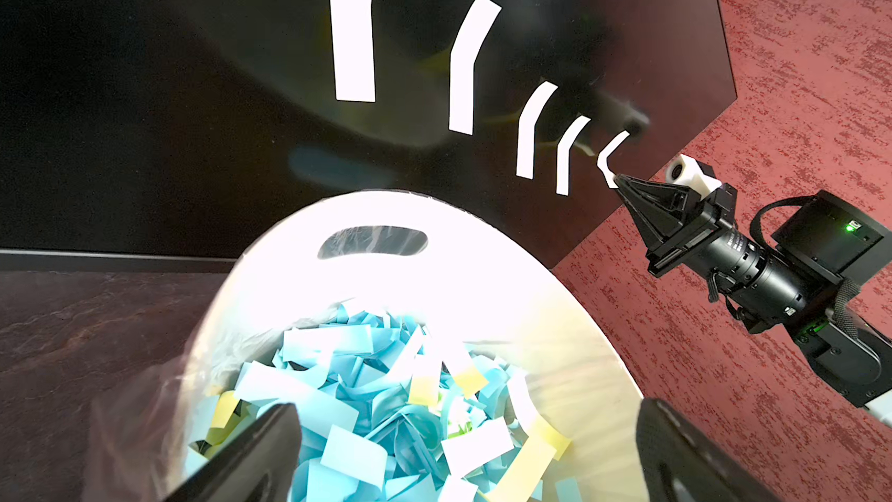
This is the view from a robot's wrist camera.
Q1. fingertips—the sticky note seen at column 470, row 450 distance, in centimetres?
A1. 15.0

